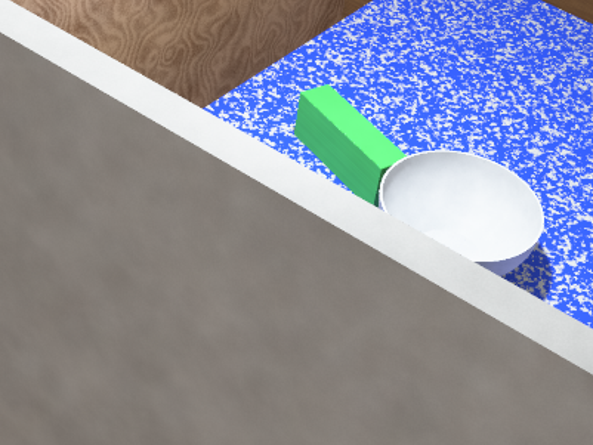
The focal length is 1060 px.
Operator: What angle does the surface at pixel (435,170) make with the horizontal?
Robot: About 73°
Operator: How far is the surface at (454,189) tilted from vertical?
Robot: About 35°
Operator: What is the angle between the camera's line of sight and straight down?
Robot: About 48°
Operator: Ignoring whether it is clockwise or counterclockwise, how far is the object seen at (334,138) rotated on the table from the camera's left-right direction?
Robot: About 55°
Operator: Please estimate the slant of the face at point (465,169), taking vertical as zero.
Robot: About 13°
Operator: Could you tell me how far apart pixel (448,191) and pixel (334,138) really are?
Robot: About 13.8 centimeters
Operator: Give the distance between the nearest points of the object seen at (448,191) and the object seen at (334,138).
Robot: About 0.9 centimeters
